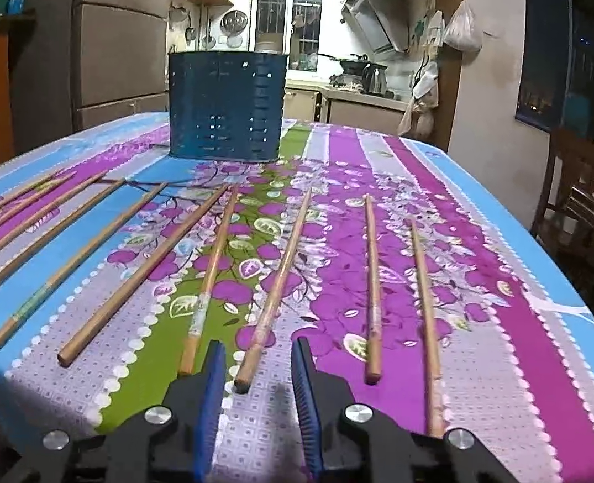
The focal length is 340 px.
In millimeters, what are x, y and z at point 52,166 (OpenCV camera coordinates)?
(-337, -115, 378)

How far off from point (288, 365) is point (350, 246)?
124 millimetres

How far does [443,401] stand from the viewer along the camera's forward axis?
0.133 metres

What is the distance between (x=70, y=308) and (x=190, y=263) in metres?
0.081

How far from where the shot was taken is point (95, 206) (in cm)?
26.7

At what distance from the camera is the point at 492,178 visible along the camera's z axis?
1.537m

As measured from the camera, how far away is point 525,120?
1.396m

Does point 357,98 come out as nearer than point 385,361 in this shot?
No

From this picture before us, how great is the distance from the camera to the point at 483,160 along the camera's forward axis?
1498 mm

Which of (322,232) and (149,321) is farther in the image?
(322,232)

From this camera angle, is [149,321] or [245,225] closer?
[149,321]

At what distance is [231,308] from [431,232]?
0.204 m

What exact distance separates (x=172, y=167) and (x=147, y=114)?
1.781 feet

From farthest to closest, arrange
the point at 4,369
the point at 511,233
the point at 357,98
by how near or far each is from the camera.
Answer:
the point at 357,98
the point at 511,233
the point at 4,369

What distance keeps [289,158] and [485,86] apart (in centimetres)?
143.3

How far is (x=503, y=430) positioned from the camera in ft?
0.384

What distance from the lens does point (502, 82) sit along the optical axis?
1.310 metres

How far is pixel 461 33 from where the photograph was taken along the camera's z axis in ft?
3.867

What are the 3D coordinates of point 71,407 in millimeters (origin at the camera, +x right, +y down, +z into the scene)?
(-91, 66, 103)

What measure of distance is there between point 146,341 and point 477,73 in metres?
1.720

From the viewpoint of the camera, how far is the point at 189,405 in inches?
3.01

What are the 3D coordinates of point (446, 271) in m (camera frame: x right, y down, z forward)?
(0.111, 0.020, 0.233)

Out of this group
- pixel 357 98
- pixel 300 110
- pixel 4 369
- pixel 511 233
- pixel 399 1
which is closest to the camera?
pixel 4 369
